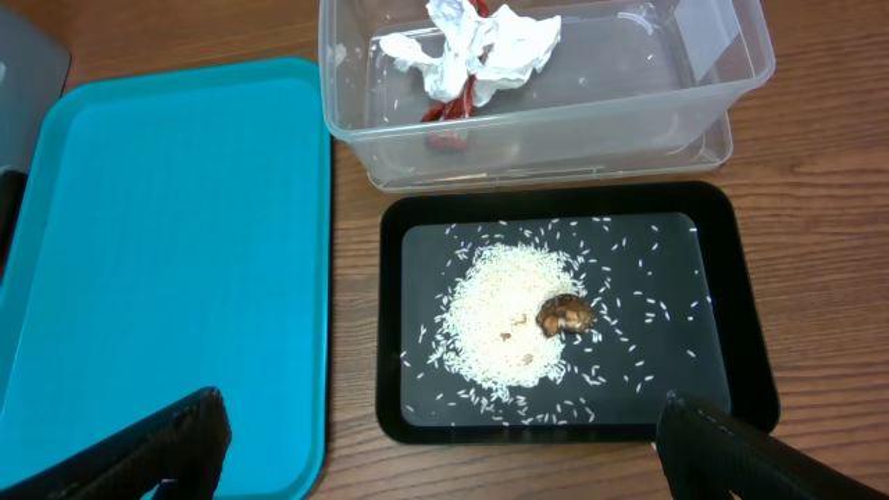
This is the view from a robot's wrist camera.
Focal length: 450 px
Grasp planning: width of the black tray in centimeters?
19.1 centimeters

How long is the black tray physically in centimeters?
27.7 centimeters

